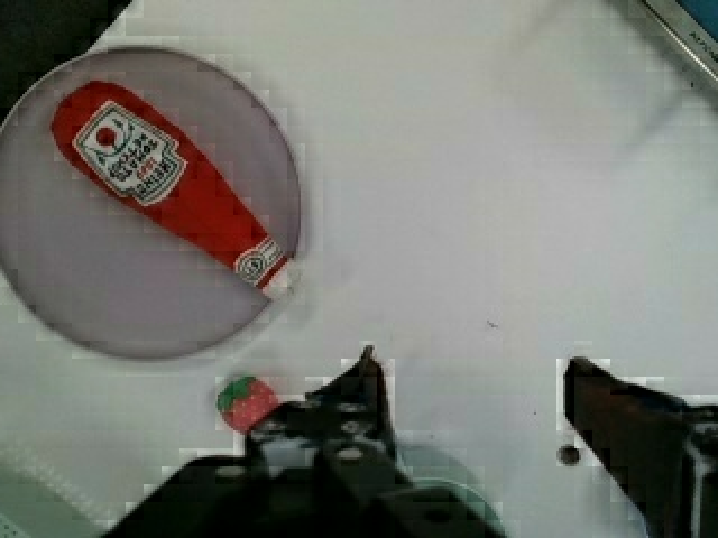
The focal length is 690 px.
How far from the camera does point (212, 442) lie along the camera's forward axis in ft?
1.586

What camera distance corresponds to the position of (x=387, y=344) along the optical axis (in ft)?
1.593

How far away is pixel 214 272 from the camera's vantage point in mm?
485

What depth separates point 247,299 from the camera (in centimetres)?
48.6
